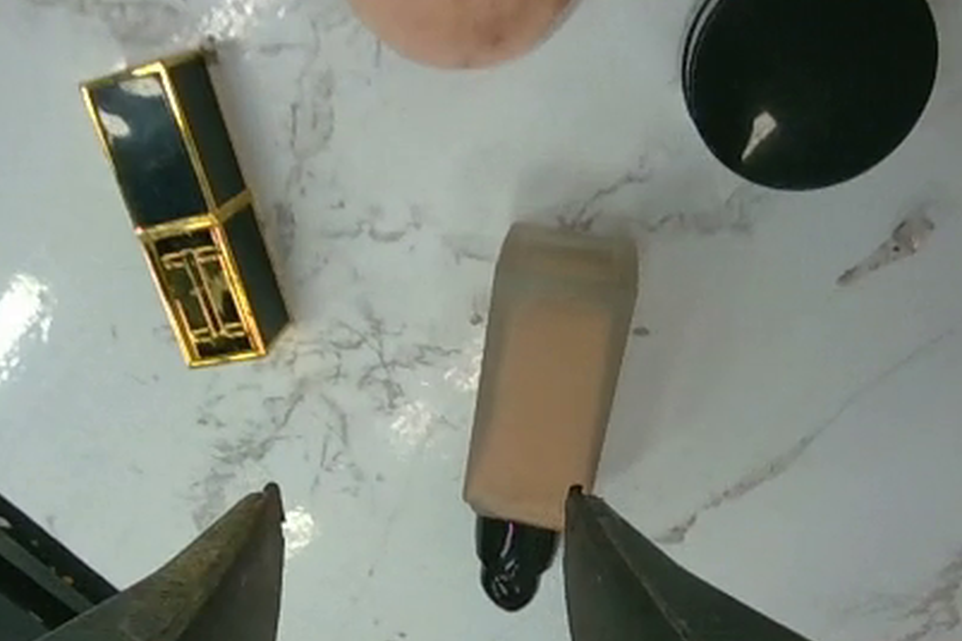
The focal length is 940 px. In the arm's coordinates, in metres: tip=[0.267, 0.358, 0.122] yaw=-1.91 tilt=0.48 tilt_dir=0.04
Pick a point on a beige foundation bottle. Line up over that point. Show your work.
Beige foundation bottle: pixel (563, 290)
Spot straight below the gripper: (484, 349)
Error right in the image ≈ 0.017 m
Error up in the image ≈ 0.015 m
Image right, in the arm's axes = (cos(yaw), sin(yaw)) = (cos(-1.91), sin(-1.91)) = (-0.333, -0.943)
Image up, in the arm's axes = (-sin(yaw), cos(yaw)) = (0.943, -0.333)
Move = error right × image right + error up × image up = 0.017 × (-0.333, -0.943) + 0.015 × (0.943, -0.333) = (0.008, -0.021) m
Goal = tip + move = (0.267, 0.358) + (0.008, -0.021) = (0.275, 0.337) m
Length of the move = √(0.008² + (-0.021)²) = 0.022 m
Lined up before moving (within 0.02 m)? 0.022 ≥ 0.02, so no
